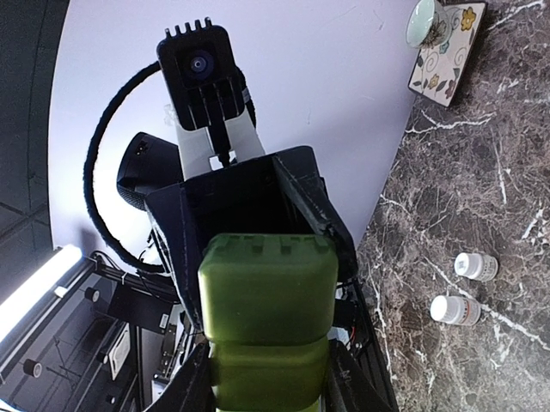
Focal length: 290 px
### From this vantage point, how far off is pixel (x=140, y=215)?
761 millimetres

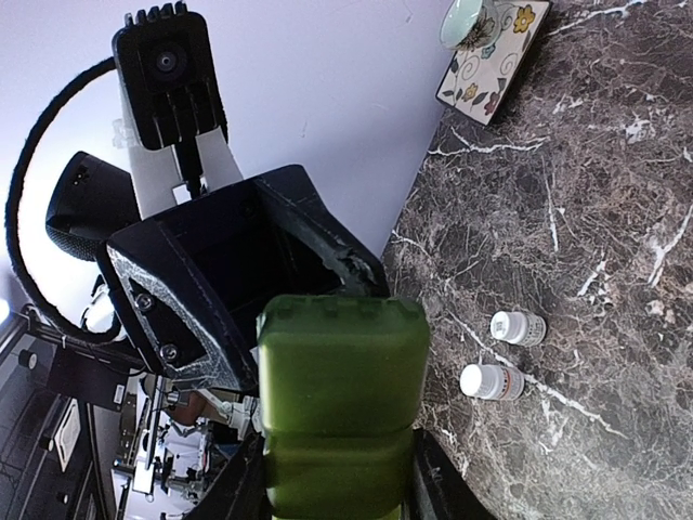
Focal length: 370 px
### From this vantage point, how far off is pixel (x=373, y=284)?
97 millimetres

